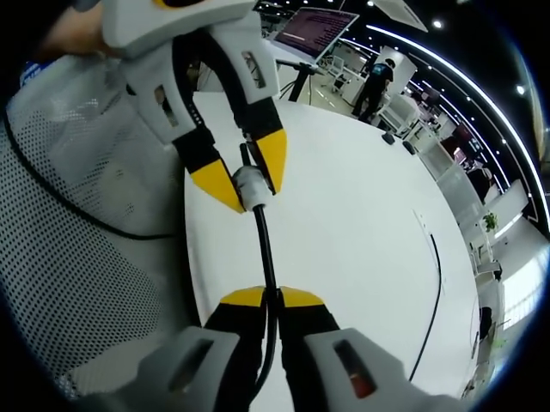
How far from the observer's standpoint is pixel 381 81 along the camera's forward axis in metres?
2.214

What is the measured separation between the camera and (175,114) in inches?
2.98

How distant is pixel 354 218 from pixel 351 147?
266 mm

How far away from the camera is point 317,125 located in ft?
1.571

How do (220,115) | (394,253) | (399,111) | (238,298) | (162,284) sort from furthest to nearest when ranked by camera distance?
(399,111)
(220,115)
(394,253)
(162,284)
(238,298)

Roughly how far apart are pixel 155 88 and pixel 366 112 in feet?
12.632

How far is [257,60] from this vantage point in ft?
0.252

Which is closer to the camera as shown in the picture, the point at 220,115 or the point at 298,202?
the point at 298,202

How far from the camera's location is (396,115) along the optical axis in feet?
6.703

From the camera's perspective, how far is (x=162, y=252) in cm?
17.9

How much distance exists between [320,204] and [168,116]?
0.885ft

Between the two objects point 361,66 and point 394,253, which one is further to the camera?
point 361,66

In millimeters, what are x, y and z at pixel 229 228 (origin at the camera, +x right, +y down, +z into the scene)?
(-58, 26, 227)

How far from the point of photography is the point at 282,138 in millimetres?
109

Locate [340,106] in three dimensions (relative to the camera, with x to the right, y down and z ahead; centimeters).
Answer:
(138.6, -217.2, 322.9)

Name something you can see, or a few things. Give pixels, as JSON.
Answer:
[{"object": "black cable", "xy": [265, 245]}, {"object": "white cable gland", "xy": [250, 184]}]

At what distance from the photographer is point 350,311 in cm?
21.4

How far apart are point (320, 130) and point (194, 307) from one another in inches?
19.49
